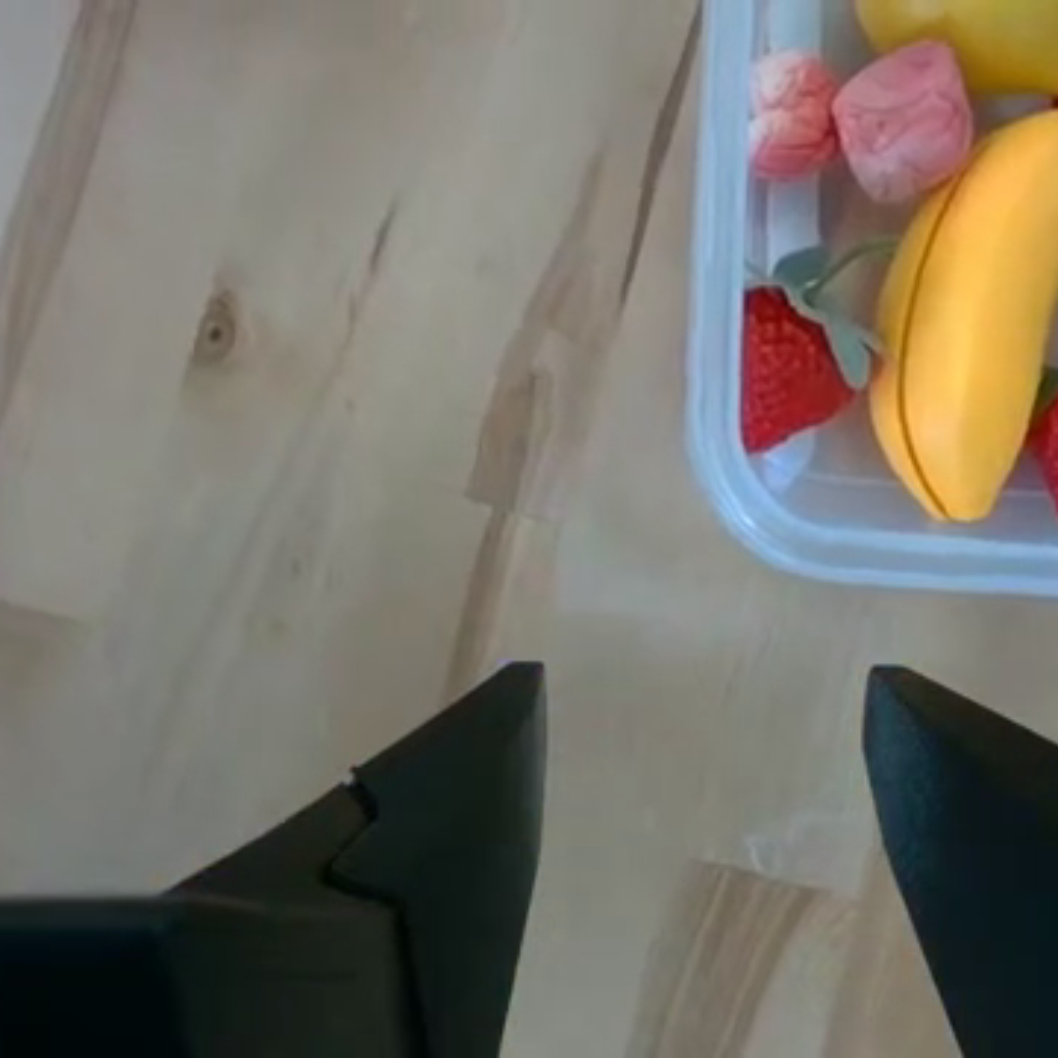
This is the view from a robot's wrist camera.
- the banana at 988,248 depth: 19.4 cm
- width (the banana at 988,248): 3.6 cm
- the banana at 988,248 measured length: 8.5 cm
